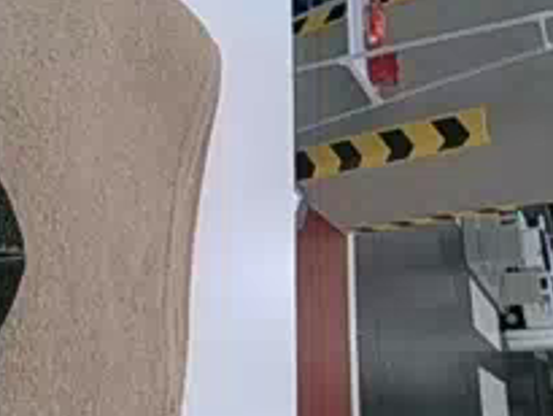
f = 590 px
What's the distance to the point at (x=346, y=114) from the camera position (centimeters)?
224.9 cm.
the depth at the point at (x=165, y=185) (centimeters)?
32.0 cm.
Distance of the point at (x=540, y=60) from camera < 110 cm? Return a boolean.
False
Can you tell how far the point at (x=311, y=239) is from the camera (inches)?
106.7 in.
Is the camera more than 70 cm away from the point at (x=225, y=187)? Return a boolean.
False
